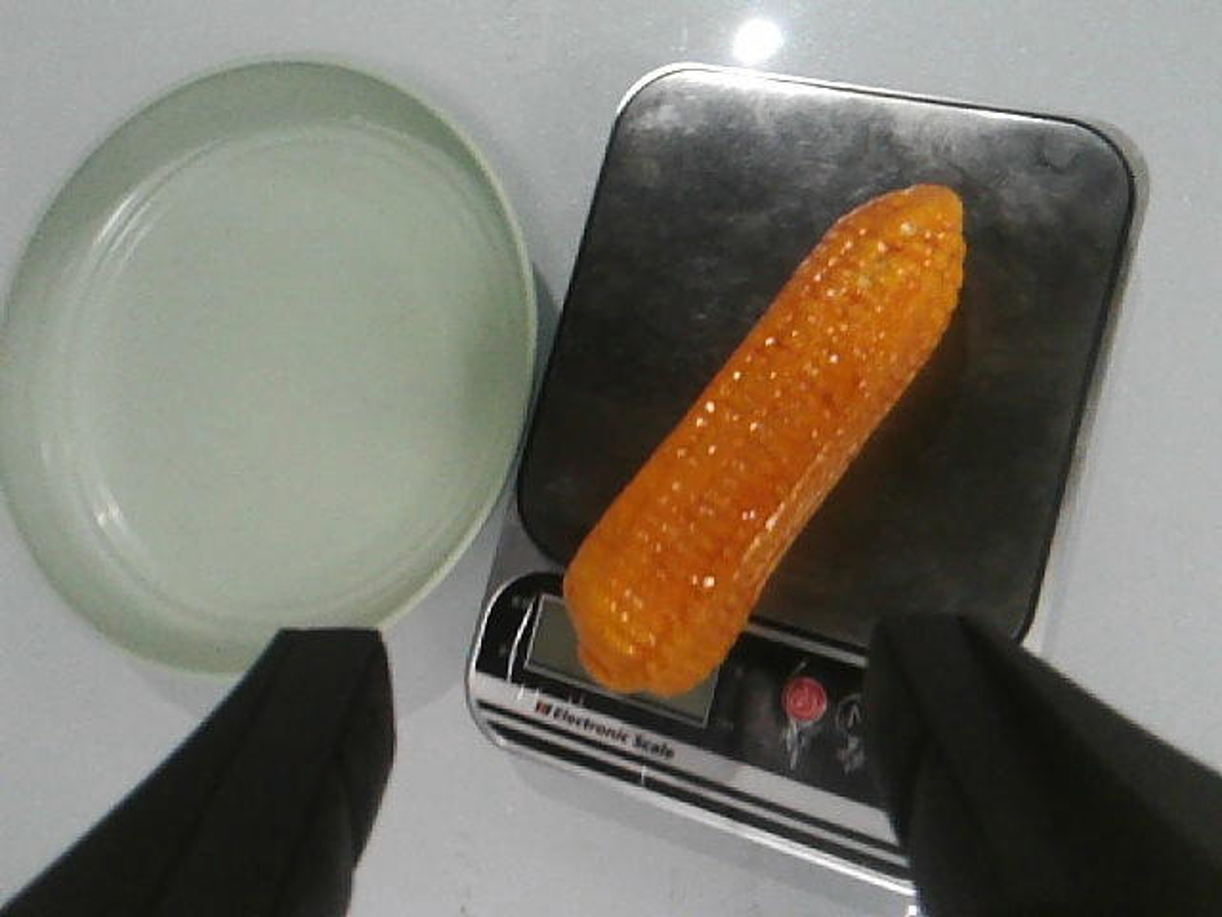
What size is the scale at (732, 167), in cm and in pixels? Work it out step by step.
Actual span: about 19.8 cm
Edges: (706, 819), (903, 96)
Span in pixels = sqrt((903 - 706)^2 + (819 - 96)^2) = 749 px
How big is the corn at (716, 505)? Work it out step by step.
Actual span: about 13.7 cm
Edges: (598, 681), (934, 186)
Span in pixels = sqrt((934 - 598)^2 + (681 - 186)^2) = 598 px
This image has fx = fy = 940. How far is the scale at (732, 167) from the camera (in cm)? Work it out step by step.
Depth = focal length * actual span / span in pixels = 940 * 19.8 / 749 = 24.8 cm
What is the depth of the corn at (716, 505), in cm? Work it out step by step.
Depth = focal length * actual span / span in pixels = 940 * 13.7 / 598 = 21.5 cm
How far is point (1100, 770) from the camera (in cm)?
7.9
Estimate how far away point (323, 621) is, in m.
0.30
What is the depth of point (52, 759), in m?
0.33
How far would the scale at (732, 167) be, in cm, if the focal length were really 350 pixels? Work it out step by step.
Depth = focal length * actual span / span in pixels = 350 * 19.8 / 749 = 9.3 cm
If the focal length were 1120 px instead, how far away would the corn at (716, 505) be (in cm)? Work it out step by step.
Depth = focal length * actual span / span in pixels = 1120 * 13.7 / 598 = 25.7 cm
